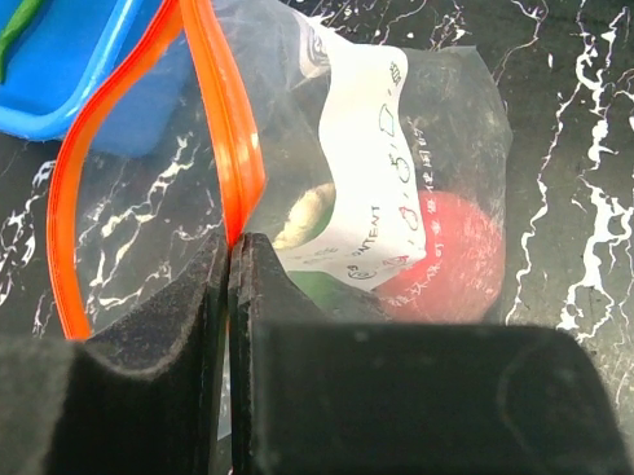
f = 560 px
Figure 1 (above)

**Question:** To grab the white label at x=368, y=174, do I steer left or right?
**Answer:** Easy: right.

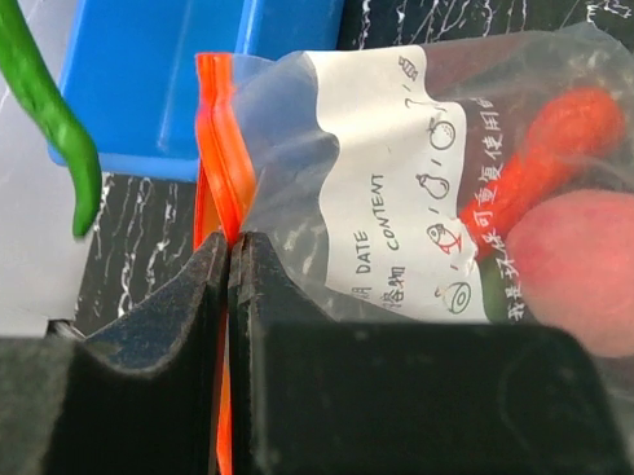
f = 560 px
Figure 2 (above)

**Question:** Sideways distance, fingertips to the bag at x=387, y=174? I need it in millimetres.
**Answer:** Something like 49 mm right.

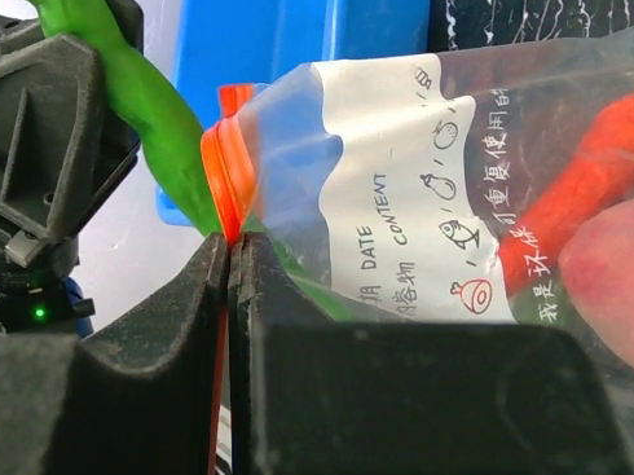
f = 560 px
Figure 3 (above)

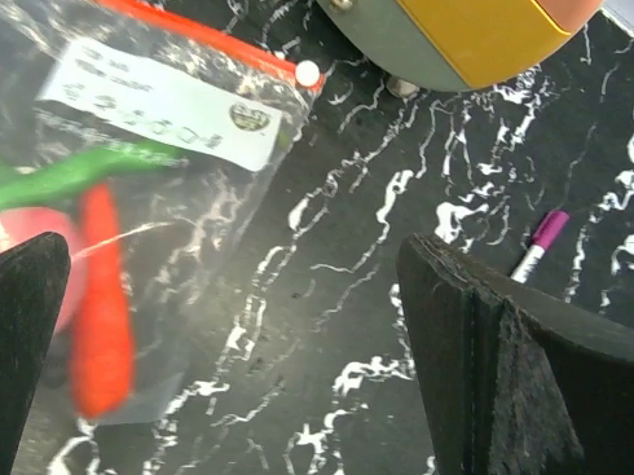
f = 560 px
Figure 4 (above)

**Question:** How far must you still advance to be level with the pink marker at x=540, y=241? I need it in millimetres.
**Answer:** I'd say 171 mm.

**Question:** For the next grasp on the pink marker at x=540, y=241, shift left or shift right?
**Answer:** From what I can see, right.

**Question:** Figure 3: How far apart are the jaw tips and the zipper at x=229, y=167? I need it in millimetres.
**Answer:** My estimate: 21 mm.

